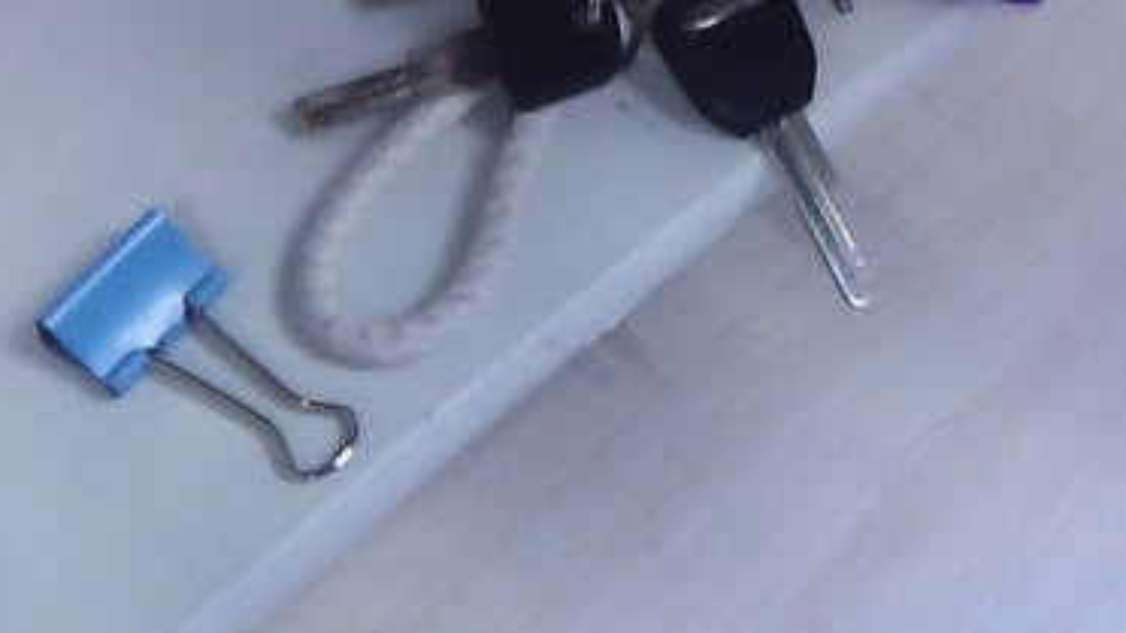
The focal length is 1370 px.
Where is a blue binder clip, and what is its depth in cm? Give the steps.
Position in the image: (119, 319)
Endpoints: (92, 266), (313, 477)
Size in pixels = √((313 − 92)² + (477 − 266)²) = 306 px
Actual size ≈ 4.5 cm
Distance from the camera = focal length × actual size ÷ size in pixels = 1370 × 4.5 ÷ 306 = 20.1 cm
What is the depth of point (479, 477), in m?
0.278
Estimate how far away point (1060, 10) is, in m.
0.342
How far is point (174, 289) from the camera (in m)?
0.210
